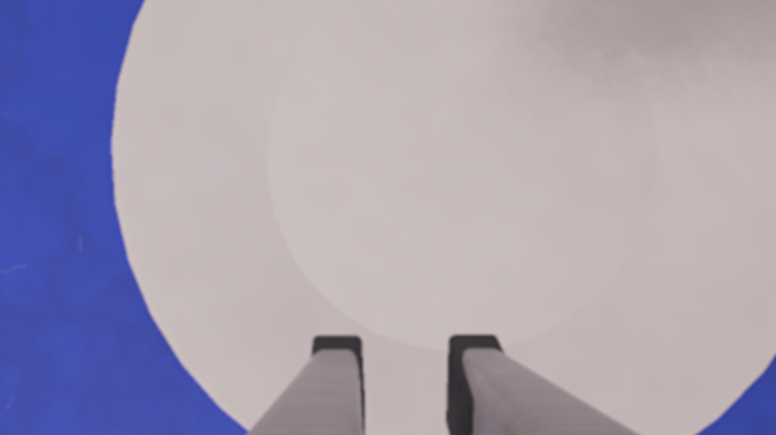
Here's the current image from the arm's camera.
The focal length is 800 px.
To center on the plate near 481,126, the arm must translate right.
In the gripper's forward direction, the gap from the tips to the plate measures 11 cm.
The TCP must translate sideways to align with point 641,374, by 8 cm to the right.
Counting only the direction the gripper points, point 641,374 is ahead of the jaw tips by 8 cm.
The up/down offset of the plate from the tool axis, in the tool frame, is 3 cm up.
